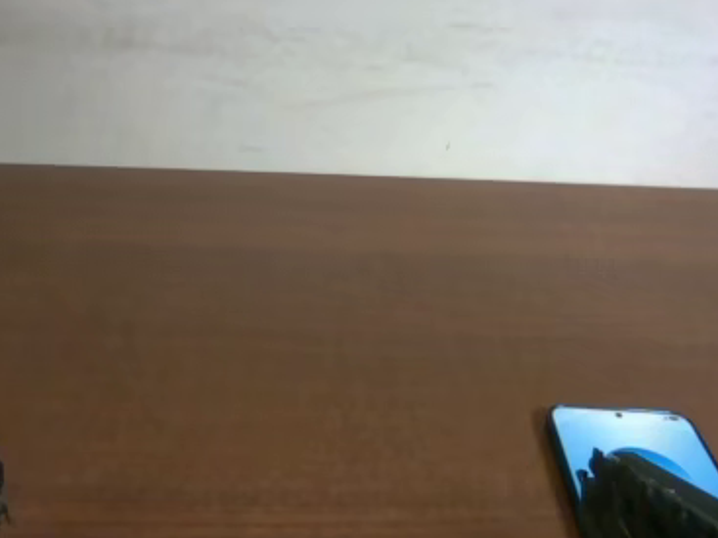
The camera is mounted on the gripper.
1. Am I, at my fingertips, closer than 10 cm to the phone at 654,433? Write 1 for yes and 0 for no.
0
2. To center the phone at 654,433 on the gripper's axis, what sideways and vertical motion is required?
right 18.2 cm, down 15.6 cm
